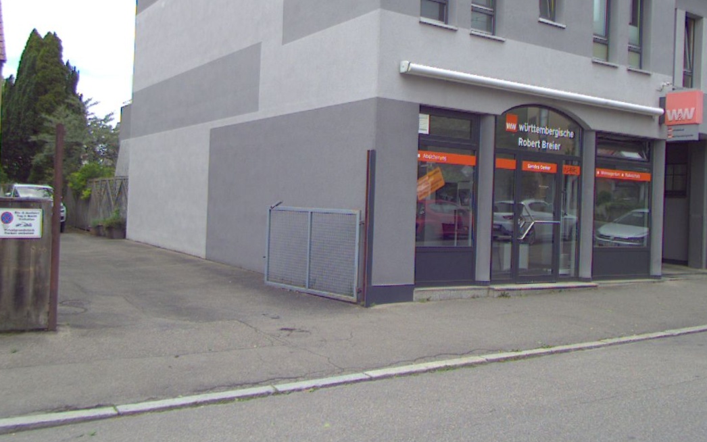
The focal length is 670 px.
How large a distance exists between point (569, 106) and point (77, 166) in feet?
60.1

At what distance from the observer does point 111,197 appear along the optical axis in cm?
2087

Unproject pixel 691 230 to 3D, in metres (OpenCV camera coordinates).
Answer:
(8.24, 0.21, 17.25)

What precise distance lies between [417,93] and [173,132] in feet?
26.7

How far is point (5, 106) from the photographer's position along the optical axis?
28.6m

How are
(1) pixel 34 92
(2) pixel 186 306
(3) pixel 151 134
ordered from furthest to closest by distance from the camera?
(1) pixel 34 92
(3) pixel 151 134
(2) pixel 186 306

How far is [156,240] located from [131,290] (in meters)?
7.71

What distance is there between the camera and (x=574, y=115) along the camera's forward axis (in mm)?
12558

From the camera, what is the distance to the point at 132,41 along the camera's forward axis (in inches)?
751

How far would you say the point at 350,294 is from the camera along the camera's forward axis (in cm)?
991

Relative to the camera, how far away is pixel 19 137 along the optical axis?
2867cm

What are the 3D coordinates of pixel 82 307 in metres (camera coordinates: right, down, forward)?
(-3.49, 1.07, 8.33)

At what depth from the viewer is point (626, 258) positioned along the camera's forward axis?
544 inches

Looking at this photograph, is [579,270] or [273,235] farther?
[579,270]

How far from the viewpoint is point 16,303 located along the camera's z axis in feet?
22.6

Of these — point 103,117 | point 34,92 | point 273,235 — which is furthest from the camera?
point 34,92

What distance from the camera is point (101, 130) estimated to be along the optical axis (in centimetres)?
2481

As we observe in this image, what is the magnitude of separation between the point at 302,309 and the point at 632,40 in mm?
9103

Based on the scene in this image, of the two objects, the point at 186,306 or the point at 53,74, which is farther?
the point at 53,74

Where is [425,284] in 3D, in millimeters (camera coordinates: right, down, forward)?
(1079, 928, 10466)

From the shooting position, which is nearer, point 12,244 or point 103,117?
point 12,244

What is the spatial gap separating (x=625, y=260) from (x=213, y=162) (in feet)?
28.4

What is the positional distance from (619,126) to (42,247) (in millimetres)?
10736
